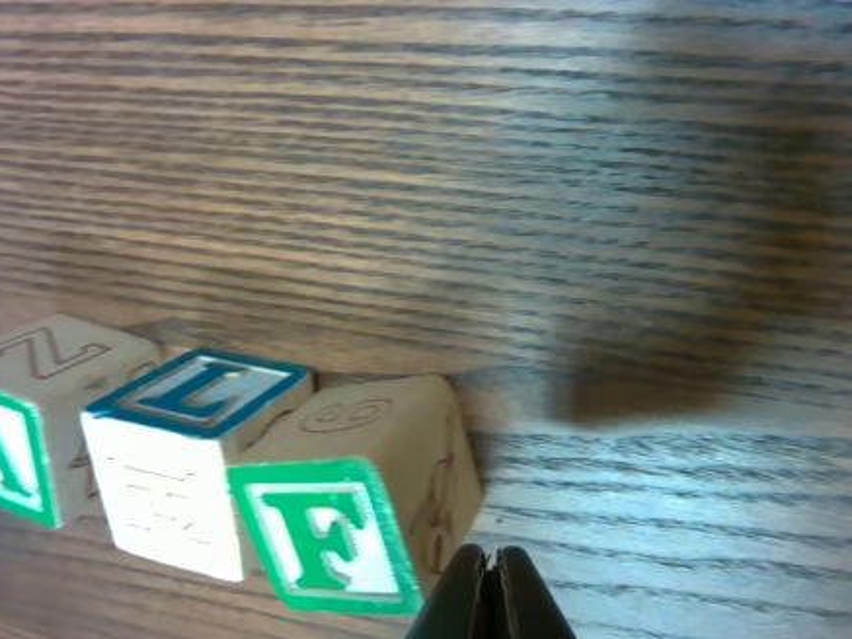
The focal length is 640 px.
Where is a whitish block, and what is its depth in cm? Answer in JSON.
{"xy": [178, 421], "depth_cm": 10.8}
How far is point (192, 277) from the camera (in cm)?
12.9
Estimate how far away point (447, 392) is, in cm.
11.8
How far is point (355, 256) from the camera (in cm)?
11.5
